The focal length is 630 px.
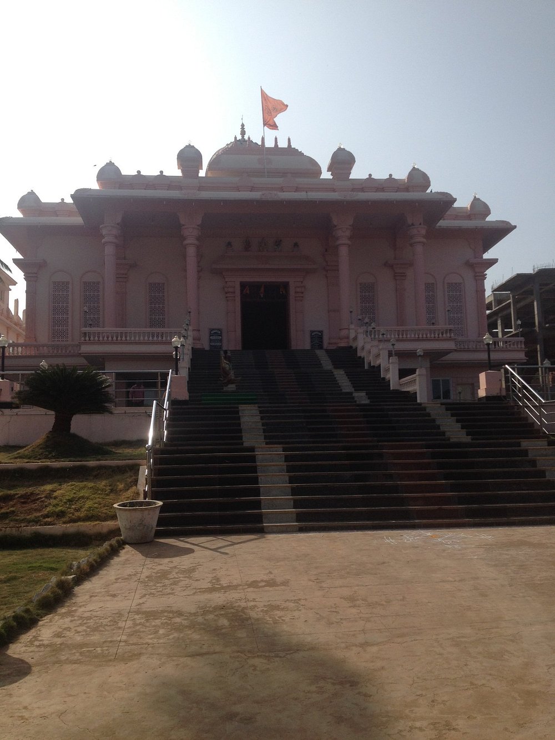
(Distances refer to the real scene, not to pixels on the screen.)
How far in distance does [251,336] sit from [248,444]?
15.6 metres

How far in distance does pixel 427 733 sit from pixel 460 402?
44.0ft

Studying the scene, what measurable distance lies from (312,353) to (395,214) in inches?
275

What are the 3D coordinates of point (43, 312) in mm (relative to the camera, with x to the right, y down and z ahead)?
(-9425, -2325, 25531)

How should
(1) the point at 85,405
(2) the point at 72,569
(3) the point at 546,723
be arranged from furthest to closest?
1. (1) the point at 85,405
2. (2) the point at 72,569
3. (3) the point at 546,723

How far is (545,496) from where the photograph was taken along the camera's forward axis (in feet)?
34.5

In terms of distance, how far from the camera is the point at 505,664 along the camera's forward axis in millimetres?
4055

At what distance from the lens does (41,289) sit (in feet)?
84.0

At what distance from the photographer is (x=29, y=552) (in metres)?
8.34

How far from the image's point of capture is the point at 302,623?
4973 mm

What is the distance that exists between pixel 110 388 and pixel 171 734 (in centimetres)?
1720

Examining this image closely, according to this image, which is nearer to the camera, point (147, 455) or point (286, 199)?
point (147, 455)

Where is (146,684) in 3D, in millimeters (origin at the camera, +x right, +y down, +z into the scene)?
(-801, 1917, 3867)

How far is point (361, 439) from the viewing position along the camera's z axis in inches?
516

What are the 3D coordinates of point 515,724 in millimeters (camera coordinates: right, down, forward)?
(1226, 1829, 3268)

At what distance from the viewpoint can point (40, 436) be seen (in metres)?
15.4

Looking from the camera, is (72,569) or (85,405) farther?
(85,405)

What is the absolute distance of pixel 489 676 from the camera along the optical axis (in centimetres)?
387

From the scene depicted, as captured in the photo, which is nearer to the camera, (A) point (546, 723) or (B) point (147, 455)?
(A) point (546, 723)

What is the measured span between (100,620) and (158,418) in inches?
359

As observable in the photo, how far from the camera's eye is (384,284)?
26.9 metres

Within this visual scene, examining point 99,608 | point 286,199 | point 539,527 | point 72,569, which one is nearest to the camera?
point 99,608

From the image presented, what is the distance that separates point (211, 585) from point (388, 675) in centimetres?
262
